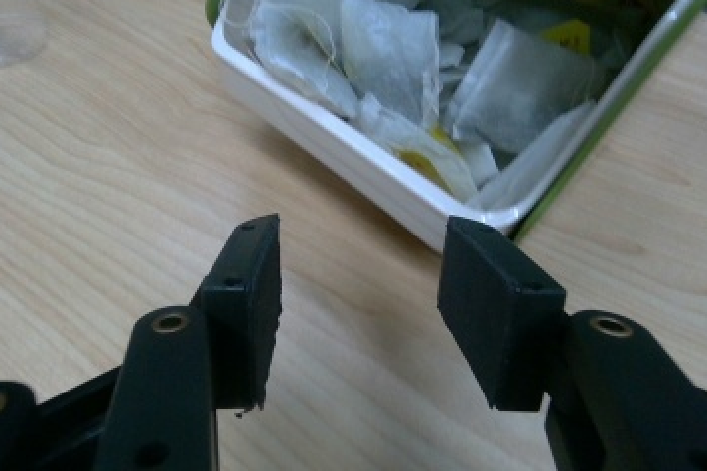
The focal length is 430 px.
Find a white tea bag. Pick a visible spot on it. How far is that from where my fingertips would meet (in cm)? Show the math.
Where the fingertips would meet: pixel (353, 257), depth ≈ 11.2 cm
White tea bag: pixel (531, 78), depth ≈ 16.2 cm
Forward = object depth − fingertip depth = 16.2 − 11.2 = 5.0 cm
Right of the fingertips ≈ 7.1 cm
Down from the fingertips ≈ -6.4 cm
Straight-line distance = √(forward² + right² + down²) = √(5.0² + 7.1² + (-6.4)²) = 10.8 cm
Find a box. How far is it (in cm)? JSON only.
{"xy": [398, 187], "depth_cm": 14.4}
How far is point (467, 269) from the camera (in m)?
0.09
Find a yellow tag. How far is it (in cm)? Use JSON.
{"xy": [566, 34], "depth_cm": 16.3}
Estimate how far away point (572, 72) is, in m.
0.16
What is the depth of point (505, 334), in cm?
7.4
